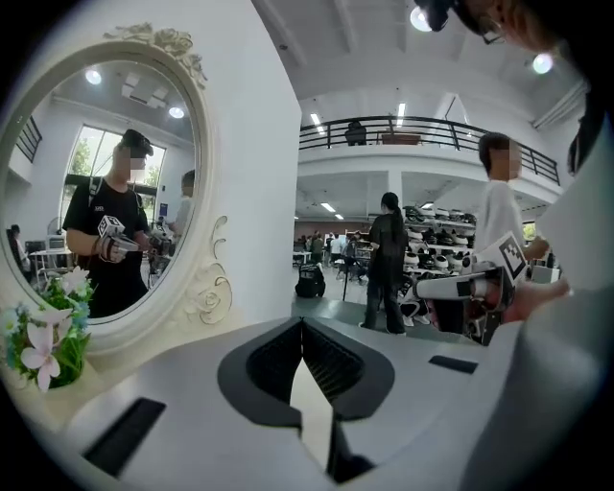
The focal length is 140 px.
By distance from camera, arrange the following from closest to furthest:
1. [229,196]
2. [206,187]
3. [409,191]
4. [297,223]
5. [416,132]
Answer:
[206,187] < [229,196] < [416,132] < [409,191] < [297,223]

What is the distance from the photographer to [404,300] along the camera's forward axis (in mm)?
1761

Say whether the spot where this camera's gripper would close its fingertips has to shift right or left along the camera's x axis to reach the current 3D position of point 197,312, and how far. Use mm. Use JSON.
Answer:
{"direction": "left", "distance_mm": 276}

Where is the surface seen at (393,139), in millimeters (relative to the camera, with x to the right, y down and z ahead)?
(1756, -2107, 2193)

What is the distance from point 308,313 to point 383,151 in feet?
9.70

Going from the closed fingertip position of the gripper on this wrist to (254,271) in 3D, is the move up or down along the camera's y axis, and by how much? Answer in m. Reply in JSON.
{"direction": "down", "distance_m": 0.044}

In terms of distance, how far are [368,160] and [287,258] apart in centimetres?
246.8

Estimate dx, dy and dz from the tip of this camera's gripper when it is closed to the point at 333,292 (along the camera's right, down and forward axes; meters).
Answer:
(0.604, 0.934, 2.836)

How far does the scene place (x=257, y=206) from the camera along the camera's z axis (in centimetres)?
51.9

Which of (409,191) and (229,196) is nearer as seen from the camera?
(229,196)

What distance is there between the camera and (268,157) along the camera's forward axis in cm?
54.3

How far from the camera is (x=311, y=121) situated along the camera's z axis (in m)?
3.73

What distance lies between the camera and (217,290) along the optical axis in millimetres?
355

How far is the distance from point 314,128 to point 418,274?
3.75m

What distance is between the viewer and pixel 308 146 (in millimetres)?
2884

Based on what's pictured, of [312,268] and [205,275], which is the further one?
[312,268]

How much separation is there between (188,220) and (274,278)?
1.531 ft

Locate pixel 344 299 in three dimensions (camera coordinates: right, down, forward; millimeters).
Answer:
(776, 1024, 2628)

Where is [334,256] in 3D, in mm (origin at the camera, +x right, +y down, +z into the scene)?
(916, 311, 4362)

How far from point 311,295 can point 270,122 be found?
2.60 metres

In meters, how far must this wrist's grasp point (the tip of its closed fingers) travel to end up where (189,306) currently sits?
0.34

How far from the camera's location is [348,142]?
2.59 meters

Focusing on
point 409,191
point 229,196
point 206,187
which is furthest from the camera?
point 409,191

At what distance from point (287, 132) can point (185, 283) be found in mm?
831

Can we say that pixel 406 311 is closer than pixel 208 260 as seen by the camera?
No

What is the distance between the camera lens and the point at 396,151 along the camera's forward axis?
1960 mm

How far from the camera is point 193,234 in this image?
0.28m
